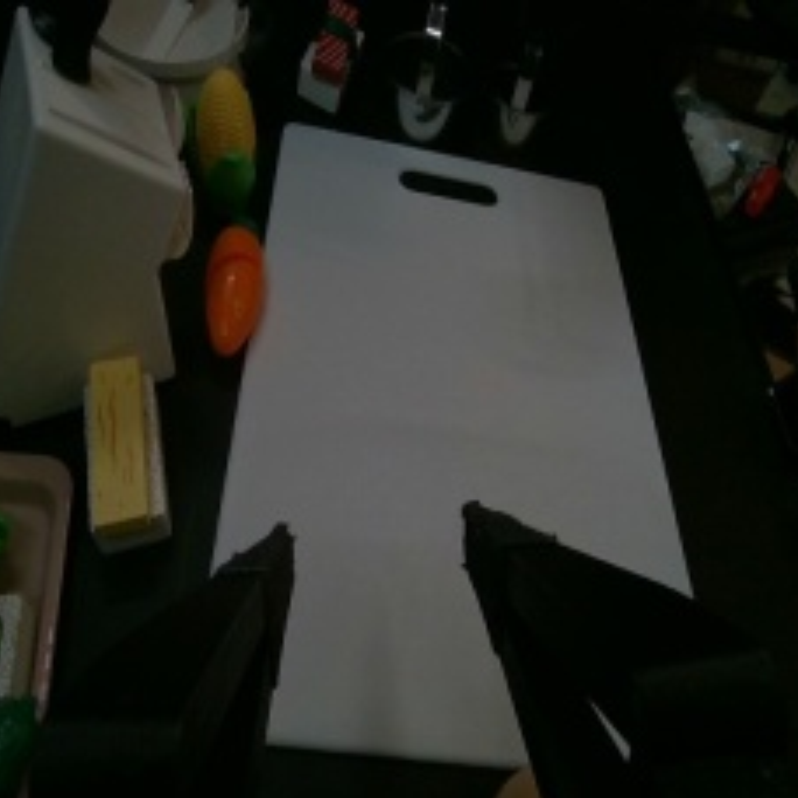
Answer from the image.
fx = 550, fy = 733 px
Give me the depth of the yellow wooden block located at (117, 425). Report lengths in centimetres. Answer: roughly 28.4 centimetres
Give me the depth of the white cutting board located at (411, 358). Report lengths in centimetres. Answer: roughly 37.3 centimetres
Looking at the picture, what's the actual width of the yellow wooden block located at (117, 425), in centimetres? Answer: roughly 2.8 centimetres
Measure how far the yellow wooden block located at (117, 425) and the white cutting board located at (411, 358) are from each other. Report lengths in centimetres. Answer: roughly 18.6 centimetres
